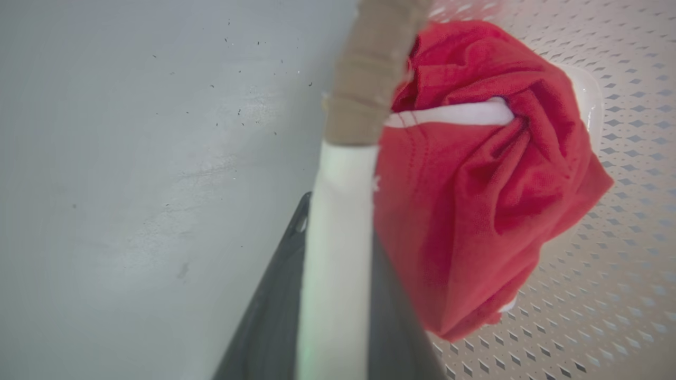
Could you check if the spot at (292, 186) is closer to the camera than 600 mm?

Yes

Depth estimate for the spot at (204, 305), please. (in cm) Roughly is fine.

Roughly 27 cm

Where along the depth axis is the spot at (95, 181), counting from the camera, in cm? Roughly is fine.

Roughly 24 cm

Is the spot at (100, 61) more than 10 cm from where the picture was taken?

Yes

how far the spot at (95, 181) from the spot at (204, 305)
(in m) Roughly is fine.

Roughly 0.16 m

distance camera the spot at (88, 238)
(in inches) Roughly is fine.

Roughly 10 in

